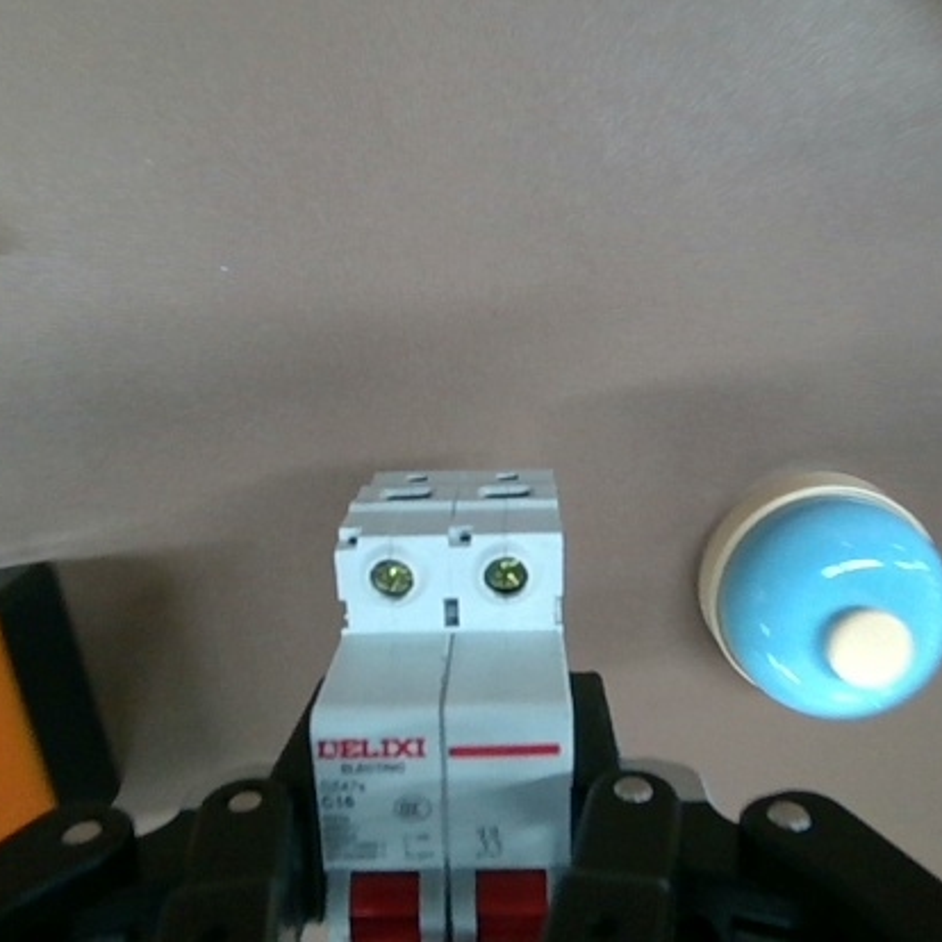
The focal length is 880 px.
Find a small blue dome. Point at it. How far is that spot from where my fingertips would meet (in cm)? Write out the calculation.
Where the fingertips would meet: pixel (459, 720), depth ~ 16.4 cm
Small blue dome: pixel (827, 592), depth ~ 21.1 cm
Ahead = object depth - fingertip depth = 21.1 - 16.4 = 4.7 cm
Right of the fingertips ~ 8.5 cm
Down from the fingertips ~ -1.3 cm
Total distance = sqrt(ahead**2 + right**2 + down**2) = sqrt(4.7**2 + 8.5**2 + (-1.3)**2) = 9.8 cm
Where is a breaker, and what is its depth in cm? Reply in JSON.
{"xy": [453, 704], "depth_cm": 11.8}
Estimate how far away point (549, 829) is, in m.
0.118
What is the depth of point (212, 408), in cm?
23.7
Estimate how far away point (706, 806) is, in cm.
12.2
